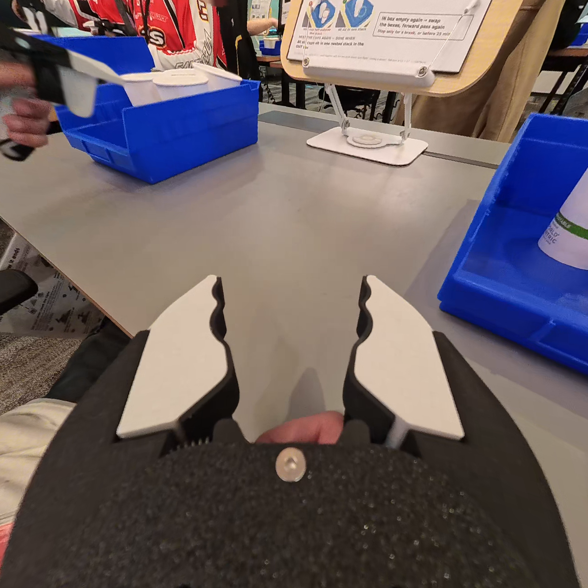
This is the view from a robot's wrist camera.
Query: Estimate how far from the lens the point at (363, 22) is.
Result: ~37.4 centimeters.
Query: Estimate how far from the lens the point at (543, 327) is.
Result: ~16.2 centimeters.
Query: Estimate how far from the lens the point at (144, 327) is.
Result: ~21.0 centimeters.
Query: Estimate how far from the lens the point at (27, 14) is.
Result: ~107.7 centimeters.
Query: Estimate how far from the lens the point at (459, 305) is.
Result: ~19.3 centimeters.
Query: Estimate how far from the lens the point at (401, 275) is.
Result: ~25.5 centimeters.
